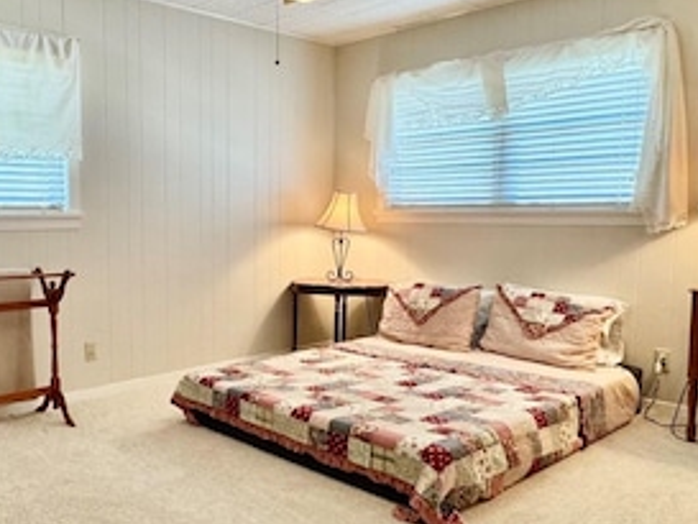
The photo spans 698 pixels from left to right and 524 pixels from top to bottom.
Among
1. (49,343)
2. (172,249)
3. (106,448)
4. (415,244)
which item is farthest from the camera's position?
(415,244)

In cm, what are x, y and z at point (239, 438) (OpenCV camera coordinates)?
(-56, 87, 324)

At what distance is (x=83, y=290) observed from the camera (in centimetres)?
380

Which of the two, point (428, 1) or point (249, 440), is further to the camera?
point (428, 1)

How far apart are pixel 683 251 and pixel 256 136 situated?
2682 mm

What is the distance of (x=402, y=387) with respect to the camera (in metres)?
3.44

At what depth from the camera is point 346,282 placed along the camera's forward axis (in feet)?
16.2

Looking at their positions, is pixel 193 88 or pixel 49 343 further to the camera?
pixel 193 88

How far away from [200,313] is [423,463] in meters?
2.43

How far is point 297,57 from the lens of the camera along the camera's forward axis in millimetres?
5162

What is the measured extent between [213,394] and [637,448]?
2.02 meters

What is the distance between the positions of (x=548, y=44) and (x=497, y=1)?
0.45 meters

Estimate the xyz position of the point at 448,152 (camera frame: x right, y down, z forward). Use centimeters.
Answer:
(60, -73, 483)

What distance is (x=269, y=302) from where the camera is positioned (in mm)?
5072

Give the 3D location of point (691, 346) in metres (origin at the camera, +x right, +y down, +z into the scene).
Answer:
(1.54, 0.41, 3.57)

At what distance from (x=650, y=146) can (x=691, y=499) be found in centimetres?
193

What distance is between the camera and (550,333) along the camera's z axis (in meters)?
4.01

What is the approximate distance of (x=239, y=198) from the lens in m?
4.75

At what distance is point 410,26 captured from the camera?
5.00 meters

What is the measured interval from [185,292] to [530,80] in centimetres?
251

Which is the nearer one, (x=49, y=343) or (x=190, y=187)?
(x=49, y=343)

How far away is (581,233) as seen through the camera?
4393 mm

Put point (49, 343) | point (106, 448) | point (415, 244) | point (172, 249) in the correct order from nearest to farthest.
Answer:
point (106, 448) → point (49, 343) → point (172, 249) → point (415, 244)
